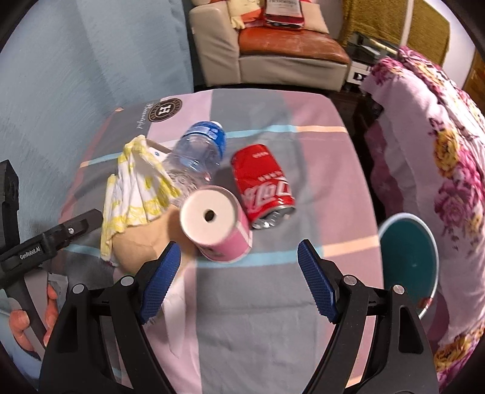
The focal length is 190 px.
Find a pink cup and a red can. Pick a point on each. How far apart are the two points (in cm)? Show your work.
Pink cup: at (217, 223), depth ~ 15.5 cm
Red can: at (262, 182), depth ~ 20.7 cm
Difference across the image ~ 5.9 cm
Depth difference = 20.7 - 15.5 = 5.2 cm
Straight-line distance = sqrt(difference across the image**2 + depth difference**2) = sqrt(5.9**2 + 5.2**2) = 7.9 cm
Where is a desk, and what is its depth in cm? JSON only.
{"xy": [258, 318], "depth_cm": 18.2}
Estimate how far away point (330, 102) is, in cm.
34.3
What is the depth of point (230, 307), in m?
0.190
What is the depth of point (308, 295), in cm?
18.8
